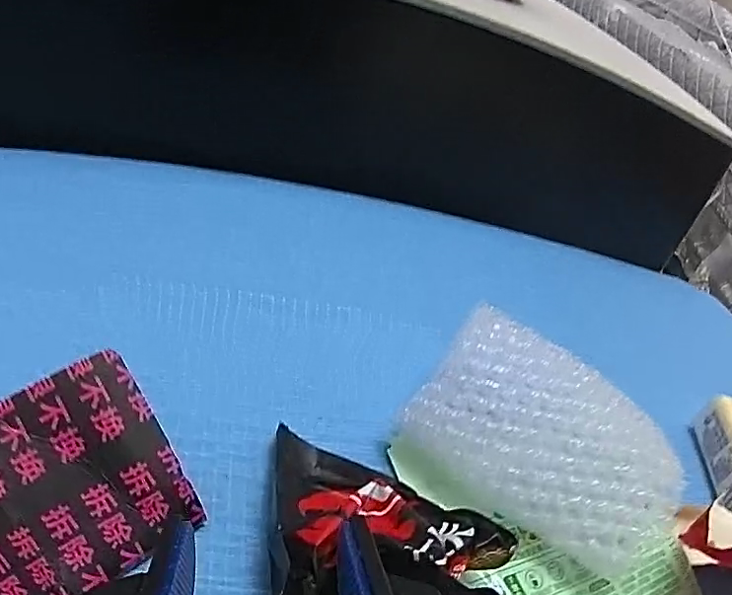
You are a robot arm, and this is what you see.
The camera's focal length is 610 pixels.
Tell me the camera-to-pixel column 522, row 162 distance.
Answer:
29.1cm
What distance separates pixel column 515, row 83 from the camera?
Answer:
26.4cm
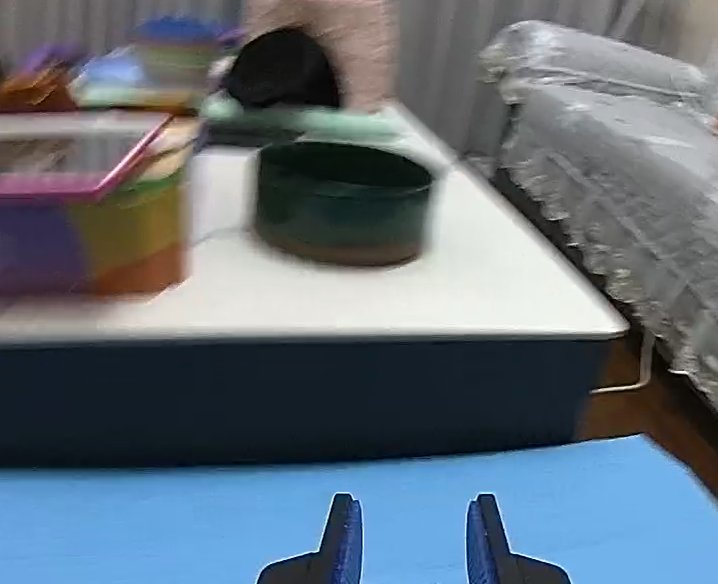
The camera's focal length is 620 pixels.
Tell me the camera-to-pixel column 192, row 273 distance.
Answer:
40.0cm
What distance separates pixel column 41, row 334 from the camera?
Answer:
32.2cm
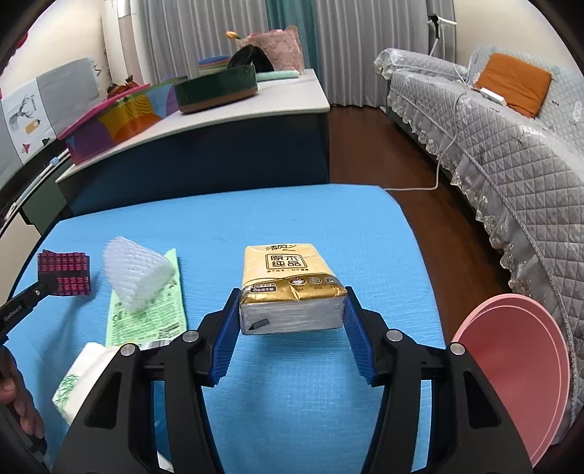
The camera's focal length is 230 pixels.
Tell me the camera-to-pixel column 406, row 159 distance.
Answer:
96.9cm
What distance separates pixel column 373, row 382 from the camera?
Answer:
6.1cm
